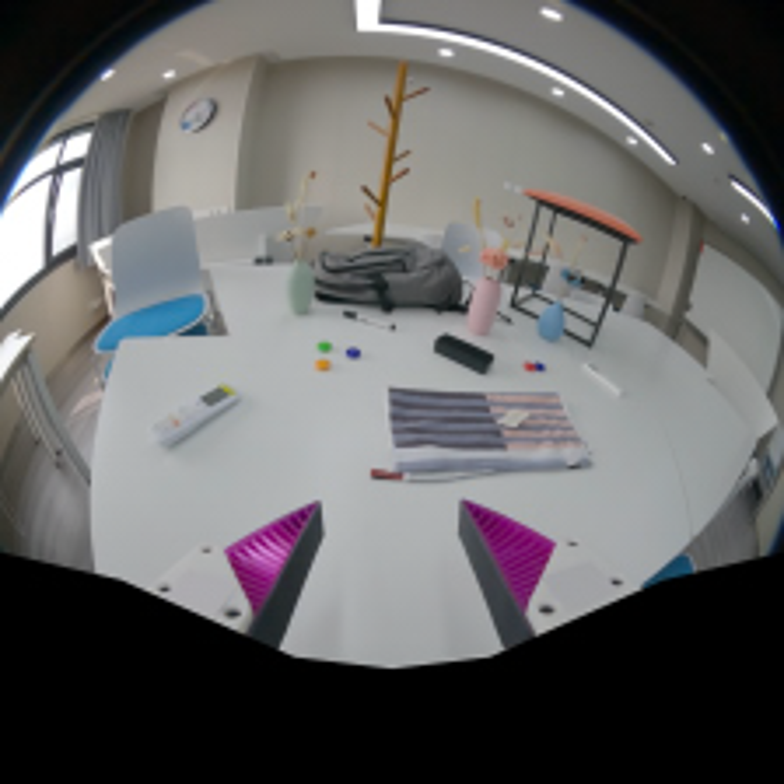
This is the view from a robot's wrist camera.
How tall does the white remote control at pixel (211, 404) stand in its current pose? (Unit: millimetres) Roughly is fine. 27 mm.
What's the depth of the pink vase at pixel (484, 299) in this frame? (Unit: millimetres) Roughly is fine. 733 mm.
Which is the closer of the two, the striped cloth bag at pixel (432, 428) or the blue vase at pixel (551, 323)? The striped cloth bag.
